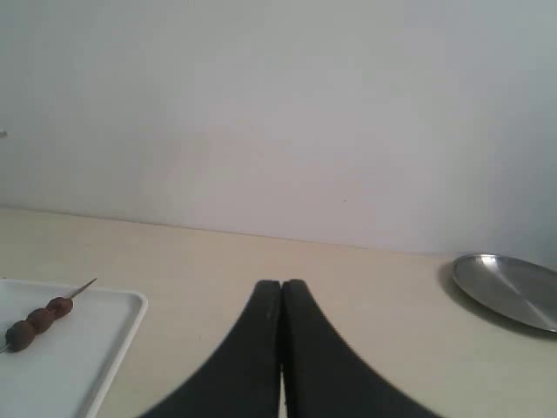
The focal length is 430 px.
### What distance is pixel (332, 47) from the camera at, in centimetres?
59.1 centimetres

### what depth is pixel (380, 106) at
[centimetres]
62.0 centimetres

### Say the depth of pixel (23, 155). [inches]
27.4 inches

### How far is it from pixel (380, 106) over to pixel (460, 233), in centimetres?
25.0 centimetres

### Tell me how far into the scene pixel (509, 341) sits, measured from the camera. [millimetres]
519 millimetres

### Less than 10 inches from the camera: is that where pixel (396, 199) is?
no

